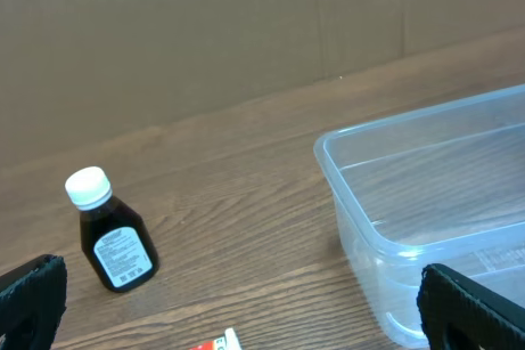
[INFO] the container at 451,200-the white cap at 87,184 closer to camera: The white cap.
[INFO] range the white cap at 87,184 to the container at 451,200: 308 millimeters.
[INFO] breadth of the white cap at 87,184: 30 millimeters.
